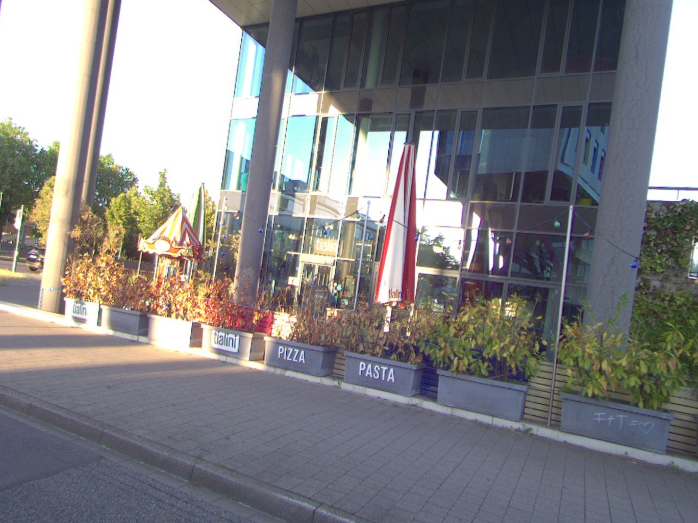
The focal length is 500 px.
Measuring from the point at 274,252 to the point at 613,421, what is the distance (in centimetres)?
1353

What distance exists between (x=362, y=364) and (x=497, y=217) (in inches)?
368

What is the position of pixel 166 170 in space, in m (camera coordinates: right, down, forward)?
(-11.41, -5.48, 30.71)

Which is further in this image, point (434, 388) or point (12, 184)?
point (12, 184)

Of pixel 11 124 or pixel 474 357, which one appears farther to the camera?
pixel 11 124

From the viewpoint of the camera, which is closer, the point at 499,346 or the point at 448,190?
the point at 499,346

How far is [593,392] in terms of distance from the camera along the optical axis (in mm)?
5587

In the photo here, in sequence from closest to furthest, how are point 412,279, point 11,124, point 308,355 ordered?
point 308,355 < point 412,279 < point 11,124

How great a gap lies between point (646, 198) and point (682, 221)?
37.7 feet

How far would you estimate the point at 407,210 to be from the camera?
10791mm

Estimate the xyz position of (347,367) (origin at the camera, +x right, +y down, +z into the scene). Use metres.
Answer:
(-0.04, 1.42, 6.97)

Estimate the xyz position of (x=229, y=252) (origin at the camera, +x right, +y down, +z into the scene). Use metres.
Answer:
(-3.19, -0.24, 13.18)

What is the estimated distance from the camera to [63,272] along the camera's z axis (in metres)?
10.9

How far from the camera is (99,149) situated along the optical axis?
523 inches

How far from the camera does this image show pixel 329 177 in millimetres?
17259

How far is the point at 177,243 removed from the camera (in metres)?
11.2

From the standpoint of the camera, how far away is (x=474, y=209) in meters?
15.2

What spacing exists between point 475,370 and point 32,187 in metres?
70.2

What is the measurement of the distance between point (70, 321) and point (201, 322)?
3056 mm

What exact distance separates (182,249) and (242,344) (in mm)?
4335

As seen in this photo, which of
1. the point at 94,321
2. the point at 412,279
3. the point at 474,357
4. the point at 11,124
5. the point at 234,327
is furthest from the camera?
the point at 11,124

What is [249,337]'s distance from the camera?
7.57 meters

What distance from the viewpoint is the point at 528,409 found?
6.38 metres
